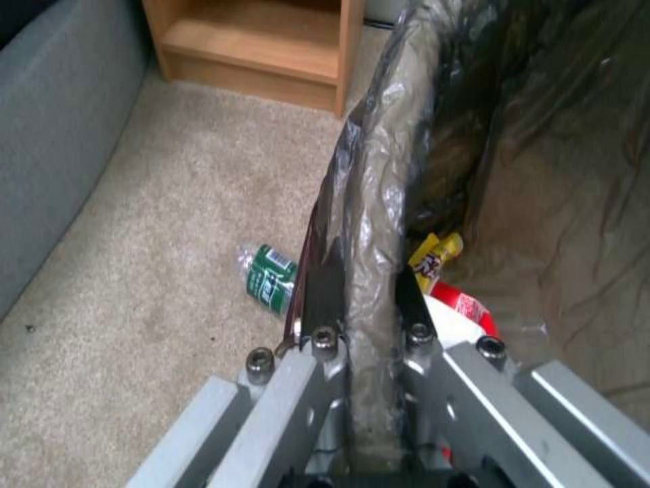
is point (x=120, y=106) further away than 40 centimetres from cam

Yes.

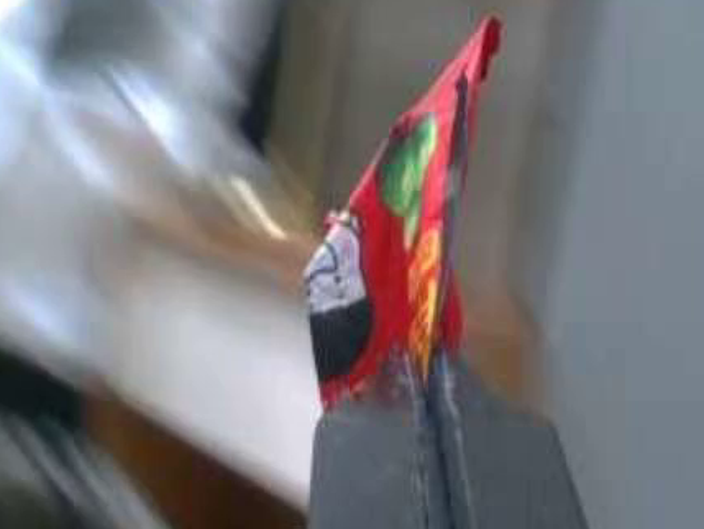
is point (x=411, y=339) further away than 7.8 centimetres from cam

Yes.

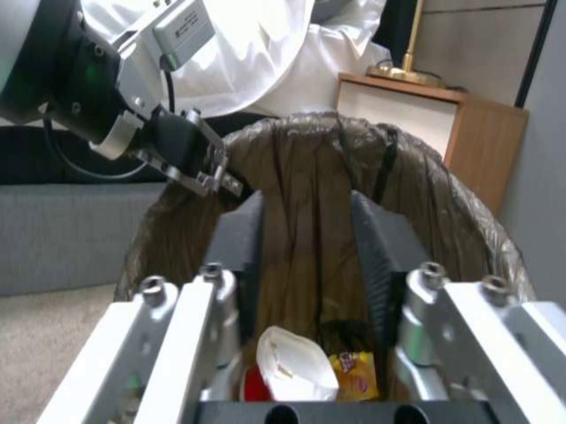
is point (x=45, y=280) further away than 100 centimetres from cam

No.

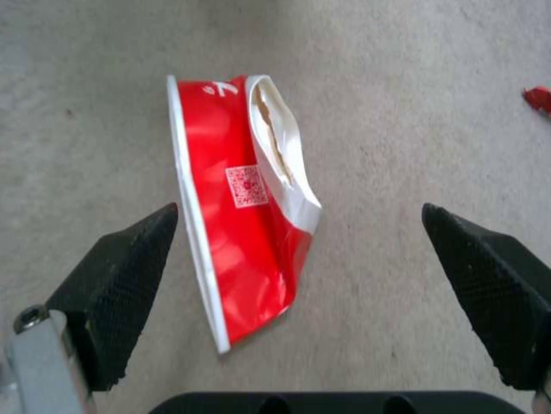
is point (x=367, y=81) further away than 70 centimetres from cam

No.

